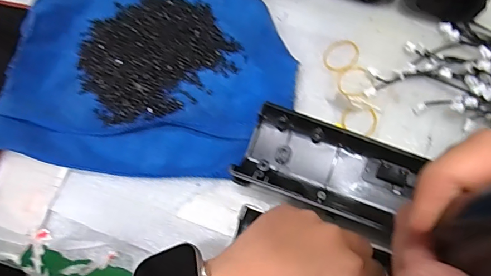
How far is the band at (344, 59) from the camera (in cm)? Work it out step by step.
Endpoints: (322, 56), (359, 56)
Actual size: about 3.2 cm
Size in pixels = 359 - 322 = 37 px
Focal length: about 390 px
Distance from the camera = focal length * actual size / size in pixels = 390 * 3.2 / 37 = 33.7 cm
